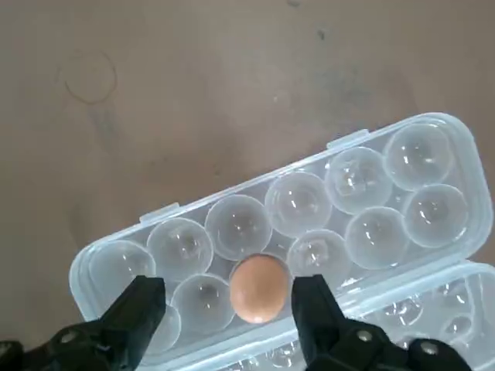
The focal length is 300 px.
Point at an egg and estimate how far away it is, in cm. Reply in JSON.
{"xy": [260, 278], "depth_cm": 21.6}
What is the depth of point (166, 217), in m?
0.217
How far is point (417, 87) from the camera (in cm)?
24.2
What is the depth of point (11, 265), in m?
0.253
